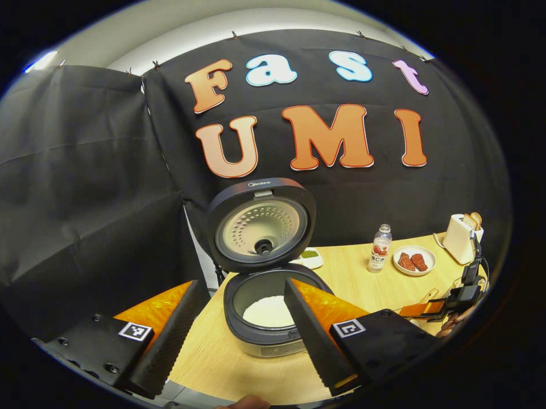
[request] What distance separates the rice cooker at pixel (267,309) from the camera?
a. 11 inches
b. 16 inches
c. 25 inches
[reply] b. 16 inches
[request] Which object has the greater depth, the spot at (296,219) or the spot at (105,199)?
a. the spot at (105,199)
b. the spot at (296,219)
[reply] a. the spot at (105,199)
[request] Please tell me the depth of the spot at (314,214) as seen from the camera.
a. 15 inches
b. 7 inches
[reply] a. 15 inches
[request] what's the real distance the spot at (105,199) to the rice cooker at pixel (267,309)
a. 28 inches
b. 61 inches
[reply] a. 28 inches
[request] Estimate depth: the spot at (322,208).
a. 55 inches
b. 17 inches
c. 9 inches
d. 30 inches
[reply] d. 30 inches
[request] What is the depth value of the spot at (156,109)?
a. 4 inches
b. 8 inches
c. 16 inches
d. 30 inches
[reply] d. 30 inches
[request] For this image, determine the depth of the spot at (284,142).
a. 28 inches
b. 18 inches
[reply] a. 28 inches
